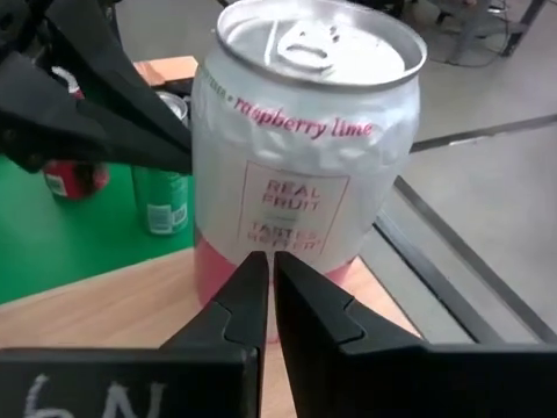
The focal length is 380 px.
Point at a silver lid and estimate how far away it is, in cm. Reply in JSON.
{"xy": [332, 42], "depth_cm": 10.6}
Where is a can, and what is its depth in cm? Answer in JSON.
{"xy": [159, 186], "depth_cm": 33.2}
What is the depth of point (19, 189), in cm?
40.5
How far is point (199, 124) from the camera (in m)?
0.114
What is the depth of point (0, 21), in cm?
13.5
